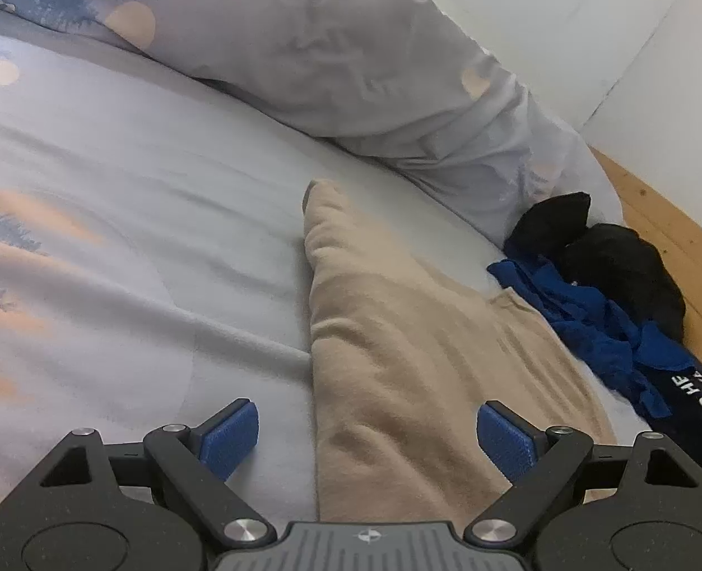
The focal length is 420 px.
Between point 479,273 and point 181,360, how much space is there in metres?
0.434

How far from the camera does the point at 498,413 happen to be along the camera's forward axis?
120 mm

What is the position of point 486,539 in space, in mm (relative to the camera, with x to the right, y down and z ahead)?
(21, 39, 54)

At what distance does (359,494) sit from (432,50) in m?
0.659

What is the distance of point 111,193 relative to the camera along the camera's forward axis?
20.2 centimetres

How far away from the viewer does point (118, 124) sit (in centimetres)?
27.0

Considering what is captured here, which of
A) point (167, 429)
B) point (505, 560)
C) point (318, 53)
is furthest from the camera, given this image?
point (318, 53)

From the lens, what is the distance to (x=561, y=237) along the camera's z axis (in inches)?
27.88

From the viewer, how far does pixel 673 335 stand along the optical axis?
668mm

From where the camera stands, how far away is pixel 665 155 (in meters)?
0.984

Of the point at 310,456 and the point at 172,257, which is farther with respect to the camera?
the point at 172,257

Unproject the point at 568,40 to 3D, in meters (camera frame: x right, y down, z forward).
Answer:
(0.724, -0.856, 1.104)

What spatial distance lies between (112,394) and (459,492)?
0.128m

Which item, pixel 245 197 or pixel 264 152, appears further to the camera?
pixel 264 152

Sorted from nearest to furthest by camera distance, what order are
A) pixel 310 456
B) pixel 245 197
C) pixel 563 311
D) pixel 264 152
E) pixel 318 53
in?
pixel 310 456
pixel 245 197
pixel 264 152
pixel 318 53
pixel 563 311

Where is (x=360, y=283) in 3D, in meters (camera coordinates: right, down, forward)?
(0.004, -0.001, 0.196)

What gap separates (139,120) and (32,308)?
235 millimetres

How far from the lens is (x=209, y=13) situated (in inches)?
16.07

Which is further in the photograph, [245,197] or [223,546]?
[245,197]

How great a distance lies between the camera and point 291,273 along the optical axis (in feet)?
0.804

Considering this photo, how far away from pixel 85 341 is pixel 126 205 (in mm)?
104

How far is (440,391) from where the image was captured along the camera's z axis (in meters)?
0.165

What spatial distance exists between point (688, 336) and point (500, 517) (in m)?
1.058
